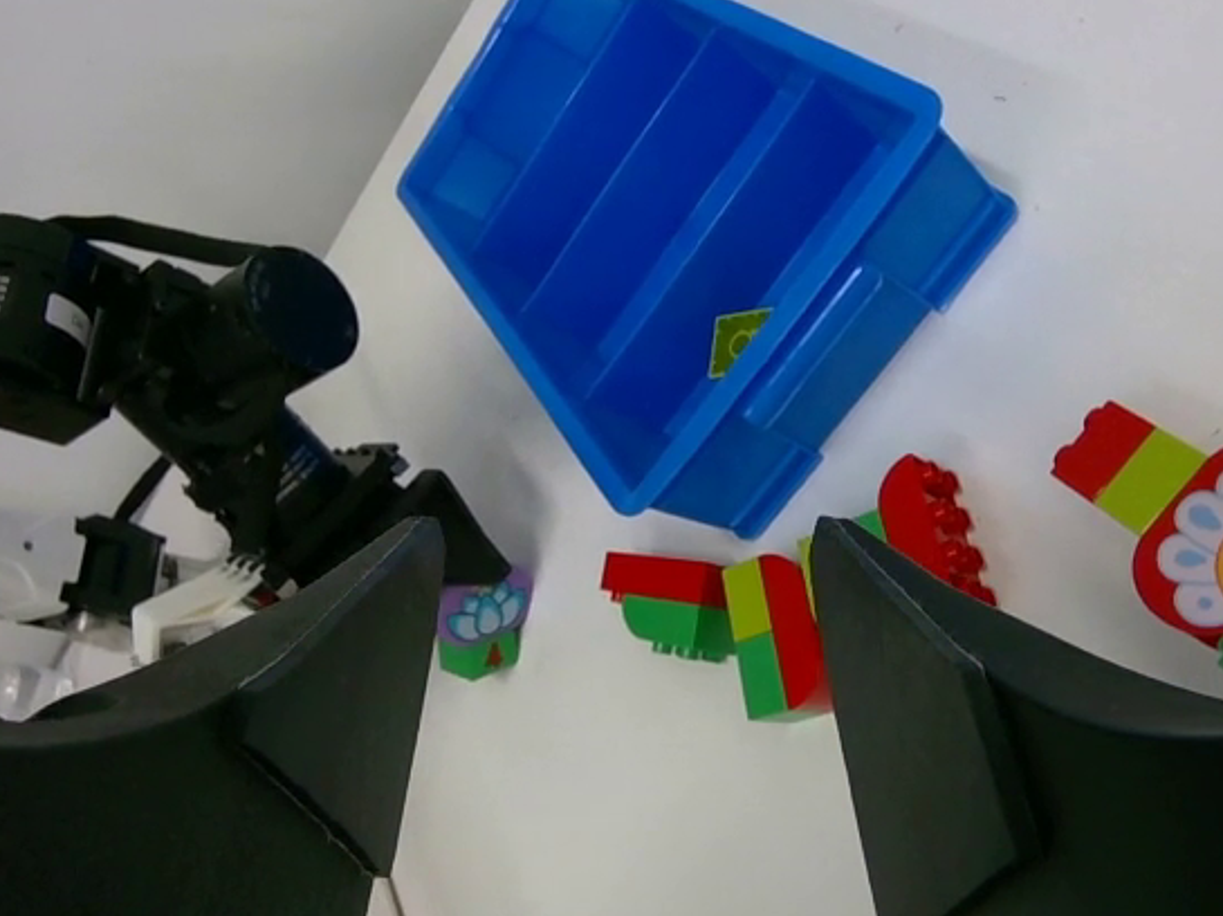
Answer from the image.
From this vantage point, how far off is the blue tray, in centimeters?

47.1

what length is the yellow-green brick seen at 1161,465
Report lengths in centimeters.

3.1

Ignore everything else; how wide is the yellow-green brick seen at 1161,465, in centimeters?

1.7

